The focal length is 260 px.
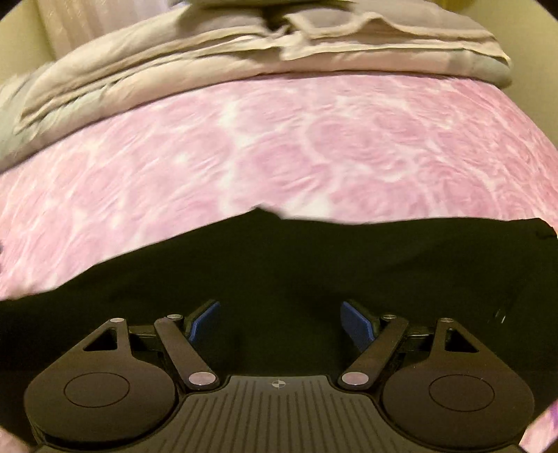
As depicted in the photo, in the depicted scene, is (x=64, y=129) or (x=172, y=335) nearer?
(x=172, y=335)

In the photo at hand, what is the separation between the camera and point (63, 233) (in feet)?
0.96

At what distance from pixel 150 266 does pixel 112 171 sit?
0.23 m

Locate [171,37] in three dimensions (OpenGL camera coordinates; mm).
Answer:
(-207, 423, -386)

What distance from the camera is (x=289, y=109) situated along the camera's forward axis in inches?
14.46

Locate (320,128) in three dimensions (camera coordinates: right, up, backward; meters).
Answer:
(0.073, 0.156, -0.335)

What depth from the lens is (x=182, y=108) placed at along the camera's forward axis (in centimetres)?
40.6

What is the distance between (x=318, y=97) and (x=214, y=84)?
216 mm

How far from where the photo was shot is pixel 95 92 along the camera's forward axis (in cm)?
42.1

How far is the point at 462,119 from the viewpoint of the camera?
348 millimetres

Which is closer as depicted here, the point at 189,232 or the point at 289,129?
the point at 189,232

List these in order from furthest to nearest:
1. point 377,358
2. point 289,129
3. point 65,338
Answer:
point 289,129 > point 65,338 > point 377,358

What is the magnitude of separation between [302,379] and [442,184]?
31.4cm

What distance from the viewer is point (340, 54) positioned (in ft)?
1.37

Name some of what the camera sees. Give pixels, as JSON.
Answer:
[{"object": "black garment", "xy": [279, 265]}]

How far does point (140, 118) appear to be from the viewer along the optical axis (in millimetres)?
416

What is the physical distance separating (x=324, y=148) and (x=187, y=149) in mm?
189

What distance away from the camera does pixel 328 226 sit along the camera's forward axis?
229 millimetres
